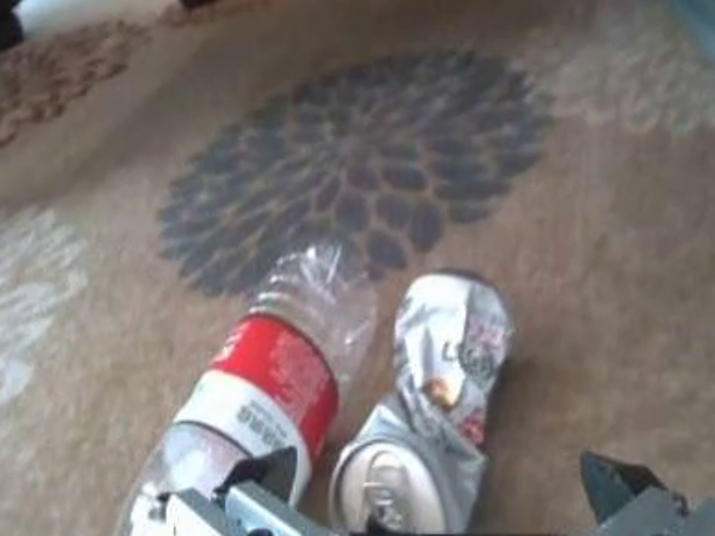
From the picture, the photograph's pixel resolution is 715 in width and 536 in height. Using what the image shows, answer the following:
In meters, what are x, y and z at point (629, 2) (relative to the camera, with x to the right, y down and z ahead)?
(0.296, -0.217, 0.632)

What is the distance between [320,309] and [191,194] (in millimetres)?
316

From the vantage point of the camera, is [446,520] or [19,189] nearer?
[446,520]

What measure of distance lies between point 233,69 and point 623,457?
689 mm

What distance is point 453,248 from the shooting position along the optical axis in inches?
16.13

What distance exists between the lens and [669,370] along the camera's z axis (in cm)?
28.9

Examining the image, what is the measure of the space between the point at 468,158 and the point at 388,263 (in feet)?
0.39

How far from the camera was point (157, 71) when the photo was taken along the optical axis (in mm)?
925

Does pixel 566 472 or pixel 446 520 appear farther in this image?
pixel 566 472

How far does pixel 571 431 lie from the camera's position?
28.2 cm

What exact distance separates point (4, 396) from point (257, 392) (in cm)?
26.4

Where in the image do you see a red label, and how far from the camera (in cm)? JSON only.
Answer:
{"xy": [254, 374], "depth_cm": 27.2}

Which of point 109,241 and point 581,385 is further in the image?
point 109,241

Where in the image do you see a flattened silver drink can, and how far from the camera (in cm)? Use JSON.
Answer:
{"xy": [431, 402], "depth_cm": 27.8}

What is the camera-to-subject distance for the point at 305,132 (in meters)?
0.62

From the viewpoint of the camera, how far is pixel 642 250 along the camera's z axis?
1.163 feet

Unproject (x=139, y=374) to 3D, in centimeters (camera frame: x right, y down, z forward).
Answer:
(-14.3, 5.3, 41.2)

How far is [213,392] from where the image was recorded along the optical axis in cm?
26.8

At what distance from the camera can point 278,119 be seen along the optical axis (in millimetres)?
666
